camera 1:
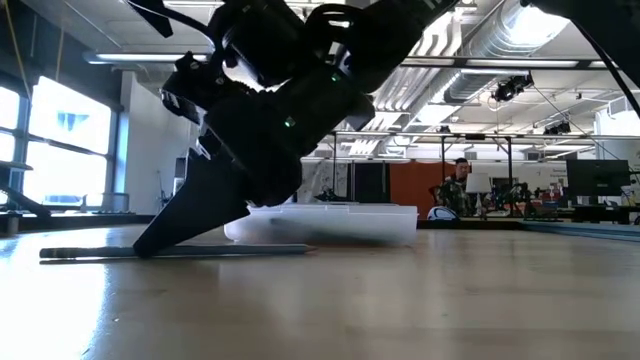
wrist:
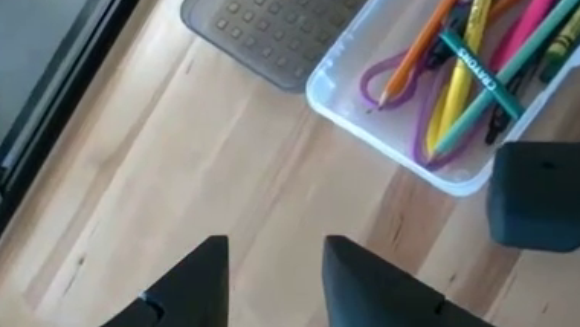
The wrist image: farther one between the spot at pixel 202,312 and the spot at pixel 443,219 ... The spot at pixel 443,219
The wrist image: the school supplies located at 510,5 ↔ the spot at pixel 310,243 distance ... 20.9 cm
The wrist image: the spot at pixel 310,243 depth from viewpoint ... 35.0 cm
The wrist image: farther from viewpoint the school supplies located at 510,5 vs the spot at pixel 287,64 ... The spot at pixel 287,64
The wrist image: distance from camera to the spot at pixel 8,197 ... 46.3 cm
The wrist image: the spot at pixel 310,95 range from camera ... 36.5 cm
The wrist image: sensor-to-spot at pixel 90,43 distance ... 48.5 cm
